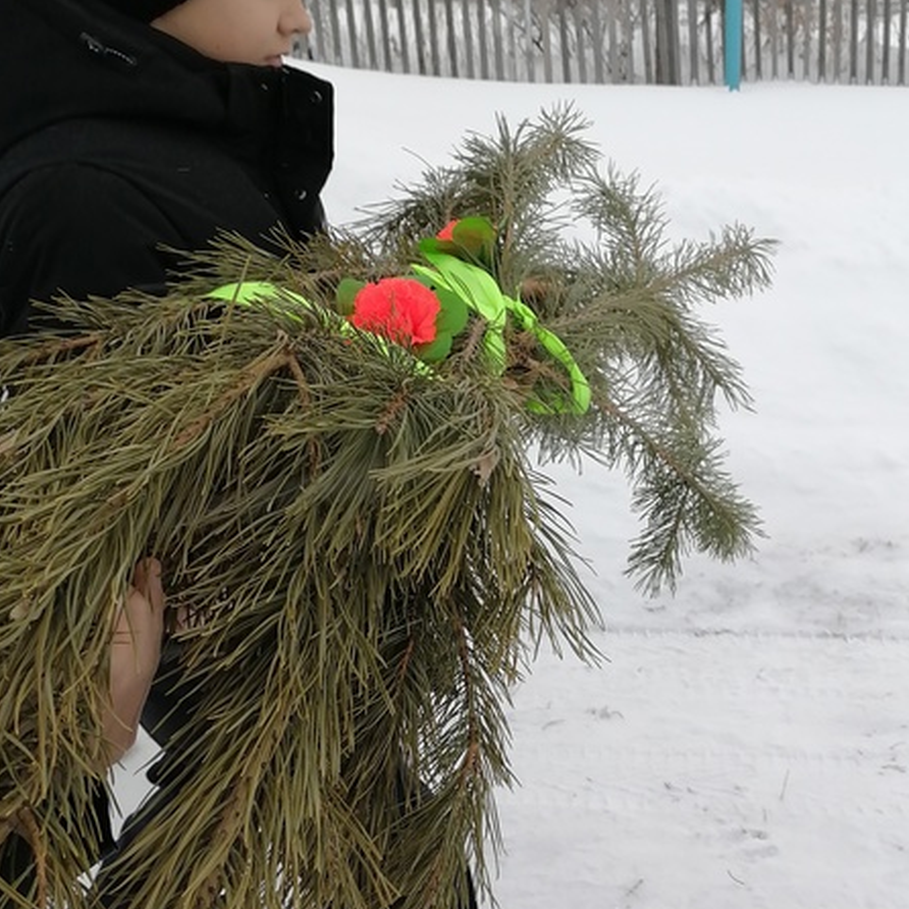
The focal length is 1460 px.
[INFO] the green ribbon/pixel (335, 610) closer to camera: pixel (335, 610)
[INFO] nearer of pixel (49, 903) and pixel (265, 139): pixel (49, 903)
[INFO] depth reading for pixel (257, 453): 106 cm
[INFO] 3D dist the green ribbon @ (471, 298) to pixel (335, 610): 33 cm
